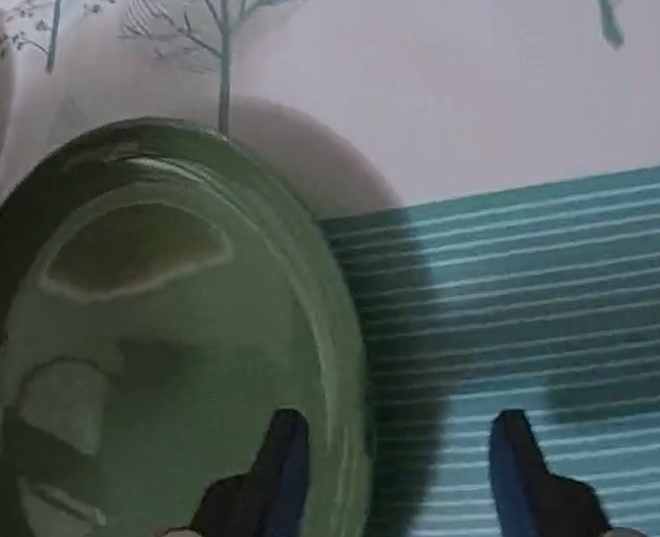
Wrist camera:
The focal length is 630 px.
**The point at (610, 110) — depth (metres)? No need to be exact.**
about 0.14 metres

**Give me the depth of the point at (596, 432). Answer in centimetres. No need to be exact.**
about 13 centimetres

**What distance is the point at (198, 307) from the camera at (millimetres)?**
about 175 millimetres

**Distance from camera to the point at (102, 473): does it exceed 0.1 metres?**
yes

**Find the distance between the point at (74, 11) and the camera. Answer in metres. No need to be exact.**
about 0.24 metres

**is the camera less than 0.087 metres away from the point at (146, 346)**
no

